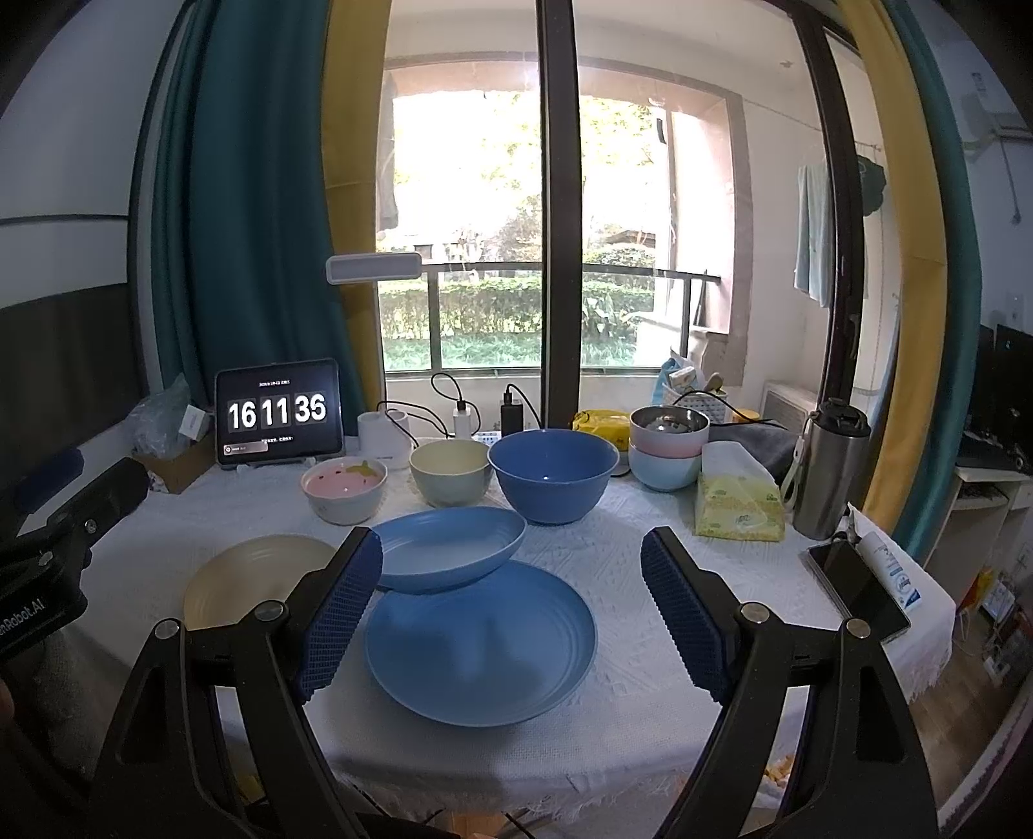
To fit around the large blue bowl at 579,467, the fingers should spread 12.8 cm.
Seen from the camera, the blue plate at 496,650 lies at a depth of 29.6 cm.
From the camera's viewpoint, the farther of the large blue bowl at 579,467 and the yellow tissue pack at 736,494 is the large blue bowl.
